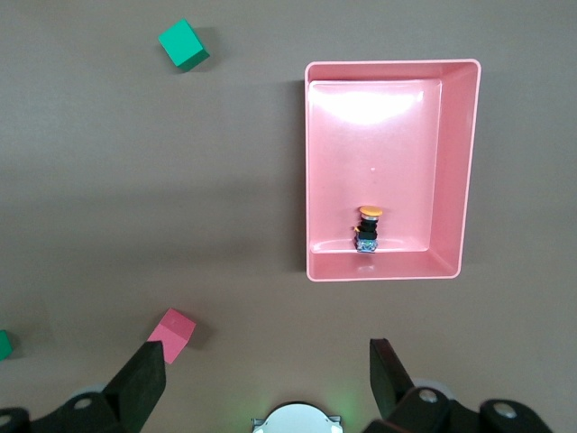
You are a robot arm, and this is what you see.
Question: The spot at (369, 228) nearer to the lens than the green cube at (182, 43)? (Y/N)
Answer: N

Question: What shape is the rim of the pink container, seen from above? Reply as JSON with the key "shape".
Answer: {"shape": "rectangle"}

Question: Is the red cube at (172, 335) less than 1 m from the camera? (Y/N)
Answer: Y

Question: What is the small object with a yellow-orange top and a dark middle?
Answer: A small toy figure

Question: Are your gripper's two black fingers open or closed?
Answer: The two black fingers are open, with a wide gap between them.

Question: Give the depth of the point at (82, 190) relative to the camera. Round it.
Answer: Roughly 0.61 m

